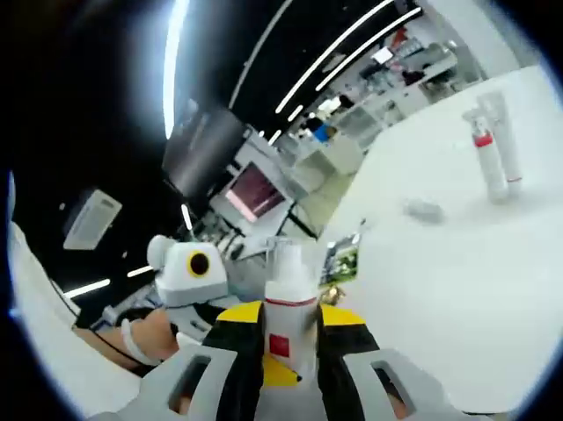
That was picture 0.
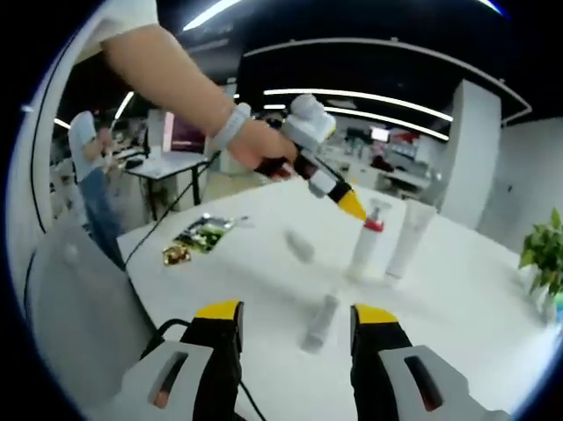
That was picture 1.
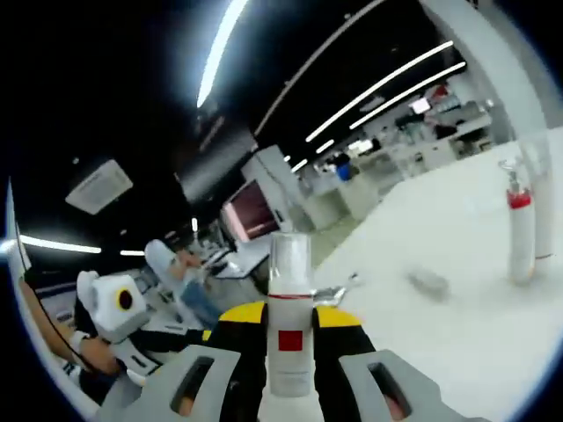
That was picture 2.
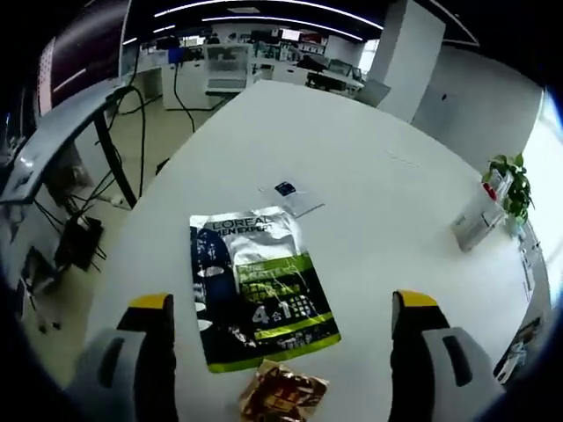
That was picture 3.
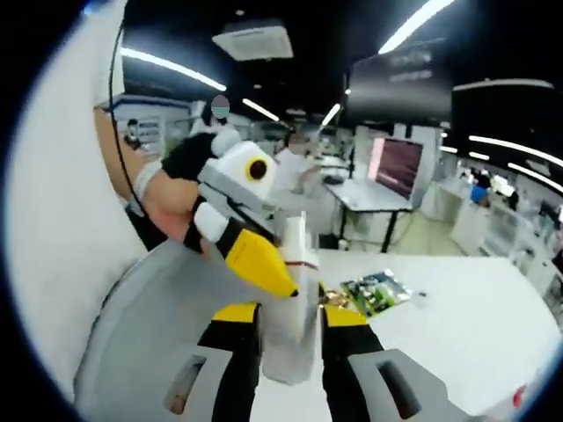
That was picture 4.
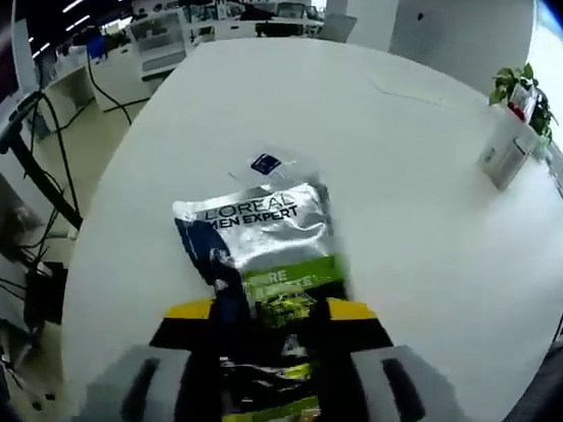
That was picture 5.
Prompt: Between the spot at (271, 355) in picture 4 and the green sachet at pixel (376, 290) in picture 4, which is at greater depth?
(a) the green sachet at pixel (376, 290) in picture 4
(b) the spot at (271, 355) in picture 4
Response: a

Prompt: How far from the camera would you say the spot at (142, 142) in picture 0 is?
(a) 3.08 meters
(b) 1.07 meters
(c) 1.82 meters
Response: c

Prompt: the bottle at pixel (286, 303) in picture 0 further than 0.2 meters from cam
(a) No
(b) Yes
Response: a

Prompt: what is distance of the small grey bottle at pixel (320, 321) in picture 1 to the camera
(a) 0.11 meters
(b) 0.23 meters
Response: b

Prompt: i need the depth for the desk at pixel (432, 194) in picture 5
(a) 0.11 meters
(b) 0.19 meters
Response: b

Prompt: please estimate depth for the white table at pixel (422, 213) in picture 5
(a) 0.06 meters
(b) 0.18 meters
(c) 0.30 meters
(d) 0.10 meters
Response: b

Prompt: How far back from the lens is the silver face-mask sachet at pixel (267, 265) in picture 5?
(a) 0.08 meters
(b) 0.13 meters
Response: b

